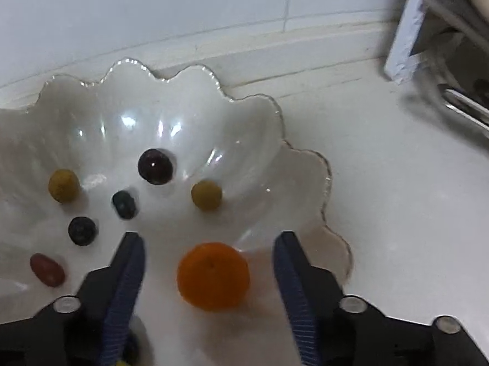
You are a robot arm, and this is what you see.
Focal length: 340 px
**Question:** I need the width of the orange.
(a) 67 millimeters
(b) 46 millimeters
**Answer:** b

**Question:** What distance separates the brown-green fruit from the camera?
(a) 701 millimeters
(b) 496 millimeters
(c) 350 millimeters
(d) 248 millimeters
**Answer:** d

**Question:** Given the white counter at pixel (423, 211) and the orange, return the one farther from the camera.
(a) the white counter
(b) the orange
**Answer:** a

**Question:** From this vantage point, how far off is the white scalloped bowl?
(a) 130 millimeters
(b) 245 millimeters
(c) 69 millimeters
(d) 462 millimeters
**Answer:** b

